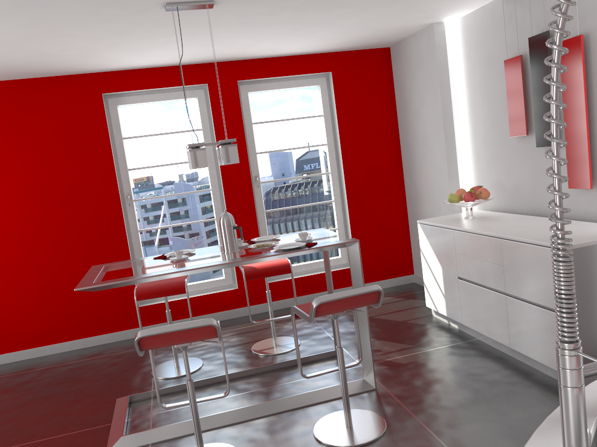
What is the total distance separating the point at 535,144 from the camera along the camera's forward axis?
4.10 m

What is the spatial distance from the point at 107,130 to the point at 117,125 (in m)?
0.15

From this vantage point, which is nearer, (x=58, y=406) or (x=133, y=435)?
(x=133, y=435)

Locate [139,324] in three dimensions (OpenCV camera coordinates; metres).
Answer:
(-1.21, 0.77, 4.09)

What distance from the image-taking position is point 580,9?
3487mm

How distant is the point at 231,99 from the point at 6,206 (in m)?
2.35

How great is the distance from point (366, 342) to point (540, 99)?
2163 mm

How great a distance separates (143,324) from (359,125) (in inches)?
120

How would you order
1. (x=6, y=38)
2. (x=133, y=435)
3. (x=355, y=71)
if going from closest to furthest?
(x=133, y=435) < (x=6, y=38) < (x=355, y=71)

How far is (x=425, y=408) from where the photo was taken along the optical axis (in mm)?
3163

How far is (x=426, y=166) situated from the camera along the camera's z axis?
17.6ft

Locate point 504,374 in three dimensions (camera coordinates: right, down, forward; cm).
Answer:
(134, 98, 347)

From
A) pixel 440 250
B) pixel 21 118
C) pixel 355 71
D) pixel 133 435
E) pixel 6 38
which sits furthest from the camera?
pixel 355 71

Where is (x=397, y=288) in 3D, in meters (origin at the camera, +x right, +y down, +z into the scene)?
(1.10, 0.71, 5.91)

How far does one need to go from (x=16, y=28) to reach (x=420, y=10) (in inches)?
117

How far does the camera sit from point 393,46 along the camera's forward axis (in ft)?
18.7

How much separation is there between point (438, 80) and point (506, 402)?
2960mm

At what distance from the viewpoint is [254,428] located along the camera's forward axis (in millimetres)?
3194

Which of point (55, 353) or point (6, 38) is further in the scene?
point (55, 353)

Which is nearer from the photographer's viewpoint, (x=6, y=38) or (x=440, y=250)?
(x=6, y=38)

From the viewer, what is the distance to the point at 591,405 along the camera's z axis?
1.29 m

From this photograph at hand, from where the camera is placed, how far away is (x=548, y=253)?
10.2 ft

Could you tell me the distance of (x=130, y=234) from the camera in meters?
5.37
